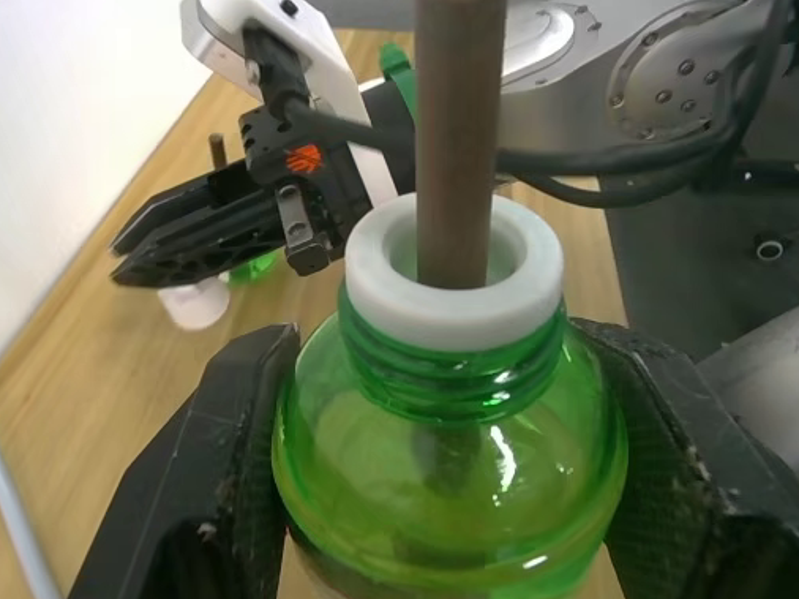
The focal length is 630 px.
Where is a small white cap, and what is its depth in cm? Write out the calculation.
Location: (196, 305)
Edge pixels: (167, 312), (229, 298)
Apparent size = √((229 − 167)² + (312 − 298)²) = 64 px
True size ≈ 2.8 cm
Distance = focal length × true size ÷ apparent size = 630 × 2.8 ÷ 64 = 27.6 cm
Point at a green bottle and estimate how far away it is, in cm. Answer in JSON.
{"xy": [449, 448], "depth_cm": 6.5}
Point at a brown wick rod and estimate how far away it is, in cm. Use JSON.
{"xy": [455, 261], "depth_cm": 6.4}
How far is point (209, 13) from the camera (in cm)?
17.1
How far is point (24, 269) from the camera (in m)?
0.323
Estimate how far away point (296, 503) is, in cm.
7.0
